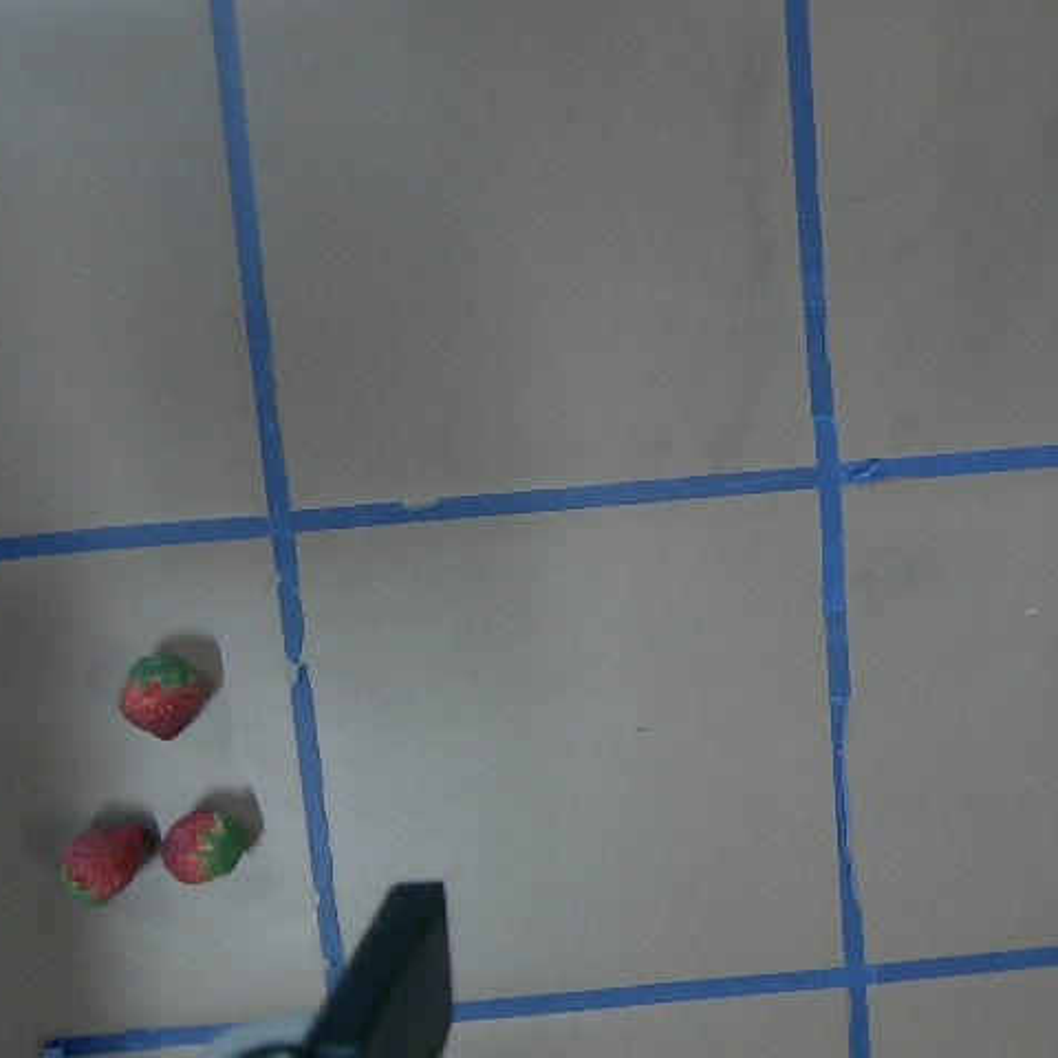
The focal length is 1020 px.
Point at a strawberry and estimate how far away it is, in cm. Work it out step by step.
Location: (166, 693)
Opposite edges: (126, 674), (196, 713)
Apparent size = sqrt((196 - 126)^2 + (713 - 674)^2) = 80 px
Actual size ≈ 3.2 cm
Distance from the camera = focal length * actual size / apparent size = 1020 * 3.2 / 80 = 40.8 cm
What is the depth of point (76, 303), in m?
0.439
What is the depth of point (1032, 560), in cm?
46.3
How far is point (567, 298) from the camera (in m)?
0.445
